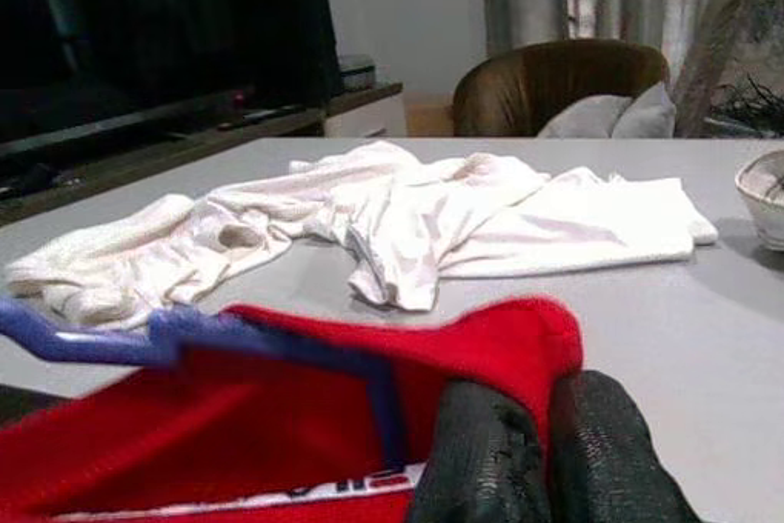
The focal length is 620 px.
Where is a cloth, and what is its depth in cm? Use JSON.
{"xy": [418, 222], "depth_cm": 50.1}
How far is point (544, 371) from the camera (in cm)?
8.8
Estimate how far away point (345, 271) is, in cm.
51.3
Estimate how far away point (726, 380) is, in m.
0.343
